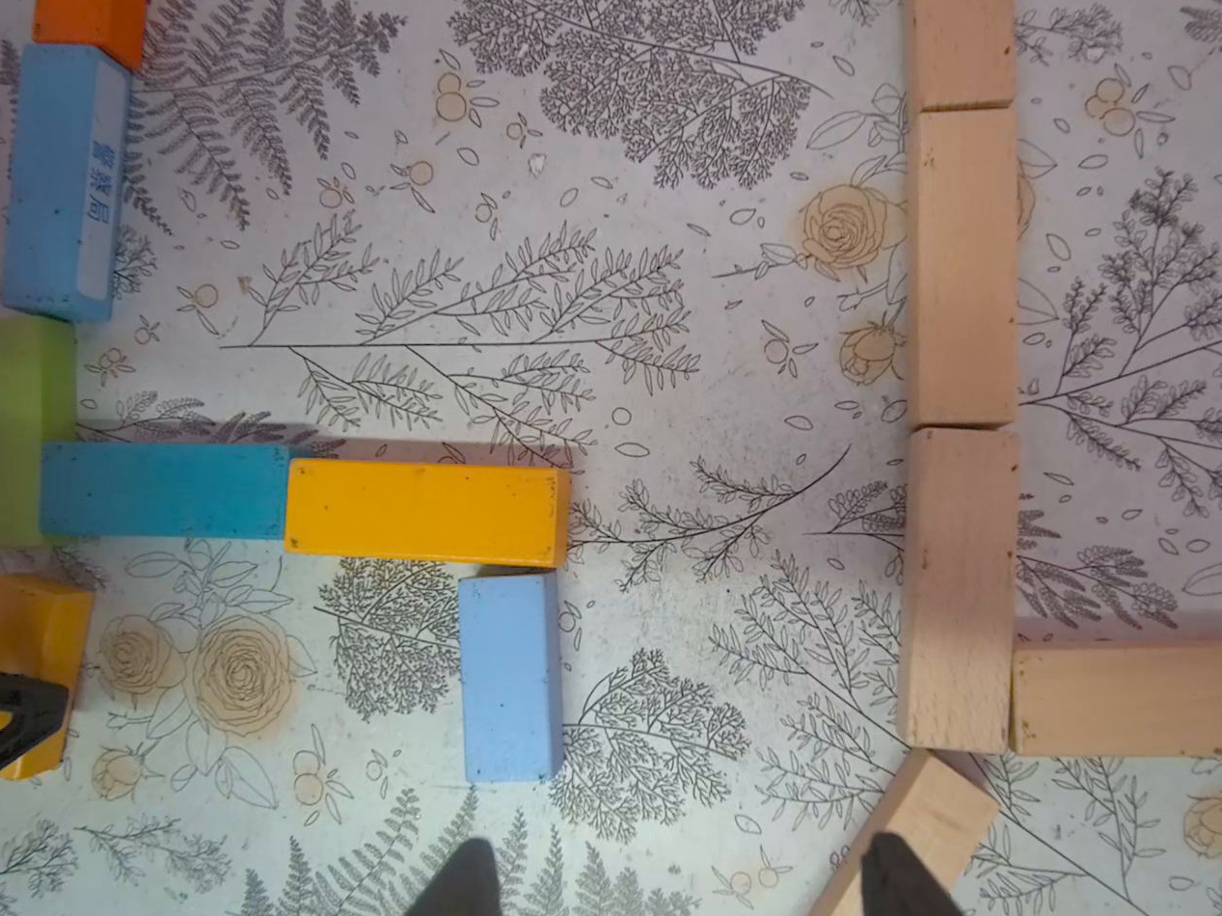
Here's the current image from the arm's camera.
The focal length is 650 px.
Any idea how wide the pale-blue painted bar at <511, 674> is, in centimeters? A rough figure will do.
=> 3 centimeters.
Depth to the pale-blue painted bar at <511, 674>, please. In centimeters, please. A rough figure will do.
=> 21 centimeters.
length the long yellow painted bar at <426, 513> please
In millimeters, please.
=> 94 millimeters.
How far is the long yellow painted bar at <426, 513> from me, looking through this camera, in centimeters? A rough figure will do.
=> 21 centimeters.
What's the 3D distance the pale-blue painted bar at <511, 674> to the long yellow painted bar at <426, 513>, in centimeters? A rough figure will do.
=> 6 centimeters.
